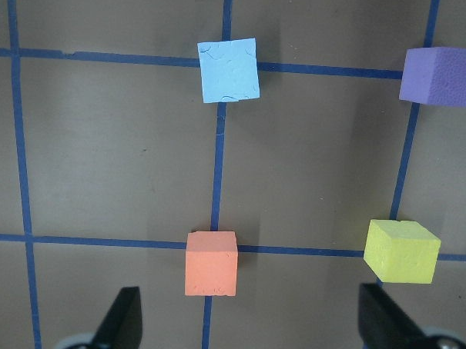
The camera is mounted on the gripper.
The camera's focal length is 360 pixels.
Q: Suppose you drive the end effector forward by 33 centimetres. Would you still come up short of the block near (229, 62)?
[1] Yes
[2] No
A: [2] No
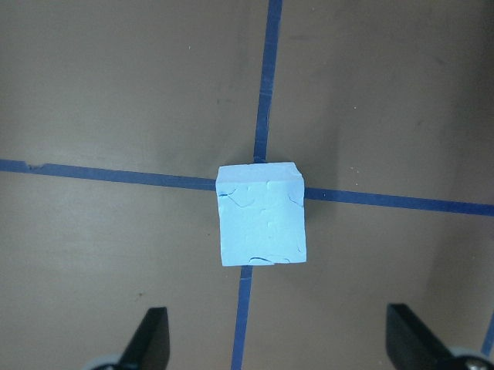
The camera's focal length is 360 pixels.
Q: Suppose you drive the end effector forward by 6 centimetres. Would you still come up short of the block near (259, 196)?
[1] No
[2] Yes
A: [2] Yes
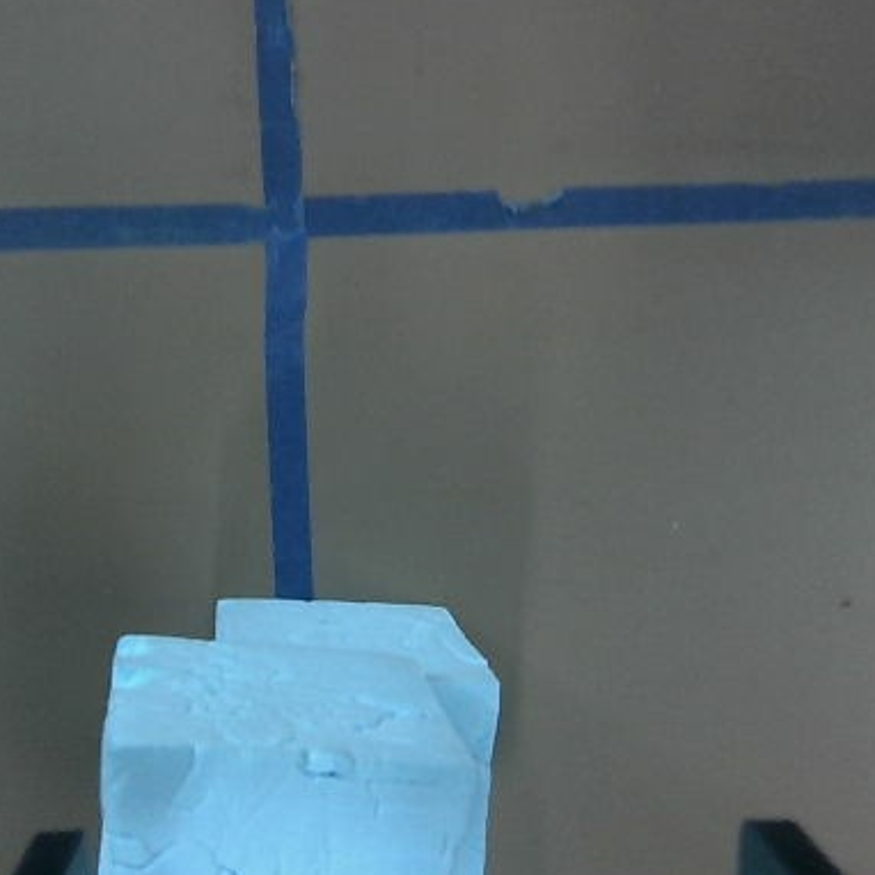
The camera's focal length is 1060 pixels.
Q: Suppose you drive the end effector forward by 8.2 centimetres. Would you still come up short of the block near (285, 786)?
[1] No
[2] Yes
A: [1] No
